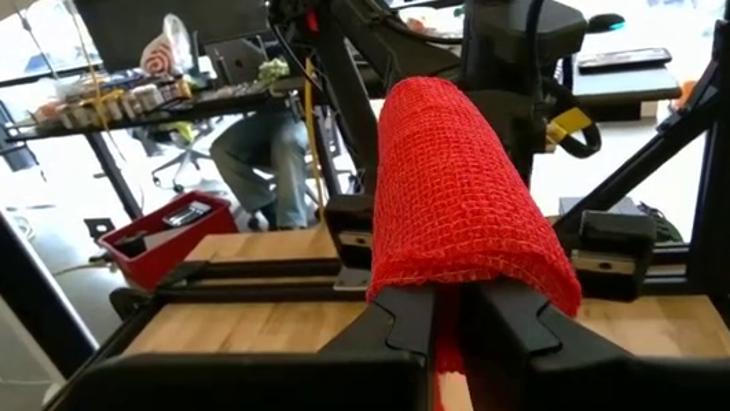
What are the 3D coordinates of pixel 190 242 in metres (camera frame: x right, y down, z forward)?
(-0.876, 0.186, 2.313)

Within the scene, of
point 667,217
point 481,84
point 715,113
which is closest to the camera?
point 481,84

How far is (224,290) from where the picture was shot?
2.196 feet

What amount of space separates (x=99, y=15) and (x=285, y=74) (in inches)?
93.53

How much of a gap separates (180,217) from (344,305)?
212.2cm

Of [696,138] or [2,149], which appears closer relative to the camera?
[696,138]

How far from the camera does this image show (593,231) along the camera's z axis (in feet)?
0.722

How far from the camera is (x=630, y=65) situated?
80.5cm

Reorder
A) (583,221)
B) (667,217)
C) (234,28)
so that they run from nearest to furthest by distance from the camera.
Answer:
(583,221) → (667,217) → (234,28)

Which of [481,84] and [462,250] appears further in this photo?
[481,84]

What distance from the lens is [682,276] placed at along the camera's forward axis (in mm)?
480

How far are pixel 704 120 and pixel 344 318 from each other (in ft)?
1.480

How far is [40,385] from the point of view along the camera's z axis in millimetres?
1926

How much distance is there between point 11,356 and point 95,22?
2410mm

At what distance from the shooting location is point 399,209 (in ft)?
0.343

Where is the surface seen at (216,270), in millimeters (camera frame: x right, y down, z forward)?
(-232, 101, 719)

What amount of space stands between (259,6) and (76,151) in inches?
76.69

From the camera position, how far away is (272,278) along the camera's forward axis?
68.5 cm

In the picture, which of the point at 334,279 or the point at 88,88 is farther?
the point at 88,88

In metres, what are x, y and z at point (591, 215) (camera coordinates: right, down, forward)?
(0.120, 0.005, 0.226)

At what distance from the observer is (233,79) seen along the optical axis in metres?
2.112

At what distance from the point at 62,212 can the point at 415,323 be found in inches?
158.64

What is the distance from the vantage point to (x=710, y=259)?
44.7cm
